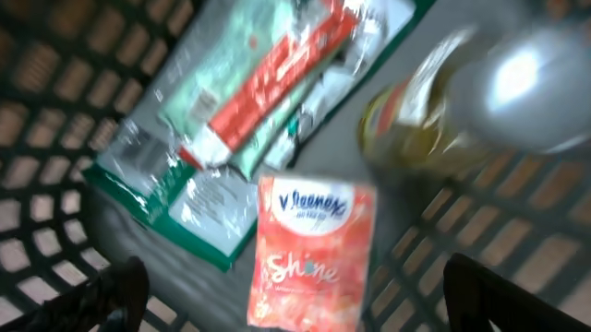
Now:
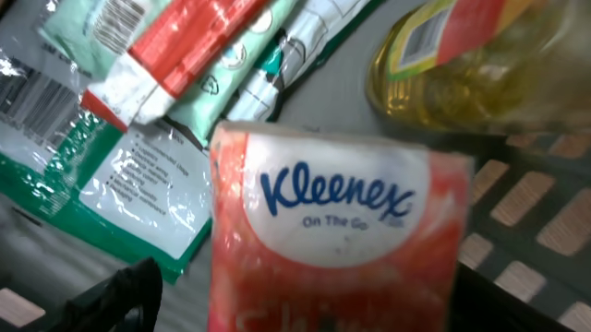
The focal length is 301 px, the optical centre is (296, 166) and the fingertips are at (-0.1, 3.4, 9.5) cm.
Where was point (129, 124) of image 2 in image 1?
[206, 167]
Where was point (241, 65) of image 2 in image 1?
[272, 130]
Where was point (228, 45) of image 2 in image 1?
[264, 120]
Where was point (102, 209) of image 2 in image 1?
[182, 220]
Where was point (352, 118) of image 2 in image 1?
[347, 159]
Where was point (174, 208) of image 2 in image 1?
[228, 221]
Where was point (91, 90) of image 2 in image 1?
[185, 148]
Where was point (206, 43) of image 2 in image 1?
[251, 120]
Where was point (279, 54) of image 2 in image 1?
[296, 122]
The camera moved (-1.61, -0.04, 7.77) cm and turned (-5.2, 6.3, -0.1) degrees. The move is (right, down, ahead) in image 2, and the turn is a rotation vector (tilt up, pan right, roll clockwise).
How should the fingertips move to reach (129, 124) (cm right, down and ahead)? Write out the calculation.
In image 1: (206, 167)
Lens distortion: small
With the camera's turn undone = (206, 167) rotated by (5.2, -6.3, 0.1) degrees = (168, 139)
Shift in x = 168 - 129 = 39 px
Pixels from centre = 168 - 296 = -128 px
Depth = (focal length * move right - pixels from centre * move ahead) / shift = (301 * (-1.61) - (-128) * 7.77) / 39 = (-484.61 - (-994.56)) / 39 = 509.95 / 39 = 13.1 cm
Right of the camera = (x - centre x) * depth / focal length = (129 - 296) * 13.1 / 301 = -7.3 cm
Down from the camera = (y - centre y) * depth / focal length = (124 - 166) * 13.1 / 301 = -1.8 cm
Offset = (right, down, depth) - fingertips = (-7.3, -1.8, 13.1) - (-0.1, 3.4, 9.5) = (-7.2, -5.2, 3.6) cm
Between the fingers? no
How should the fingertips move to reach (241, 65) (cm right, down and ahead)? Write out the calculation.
In image 1: (272, 130)
Lens distortion: small
With the camera's turn undone = (272, 130) rotated by (5.2, -6.3, 0.1) degrees = (238, 101)
Shift in y = 101 - 65 = 36 px
Pixels from centre = 101 - 166 = -65 px
Depth = (focal length * move down - pixels from centre * move ahead) / shift = (301 * (-0.04) - (-65) * 7.77) / 36 = (-12.04 - (-505.05)) / 36 = 493.01 / 36 = 13.7 cm
Right of the camera = (x - centre x) * depth / focal length = (241 - 296) * 13.7 / 301 = -2.5 cm
Down from the camera = (y - centre y) * depth / focal length = (65 - 166) * 13.7 / 301 = -4.6 cm
Offset = (right, down, depth) - fingertips = (-2.5, -4.6, 13.7) - (-0.1, 3.4, 9.5) = (-2.4, -8.0, 4.2) cm
Between the fingers? no
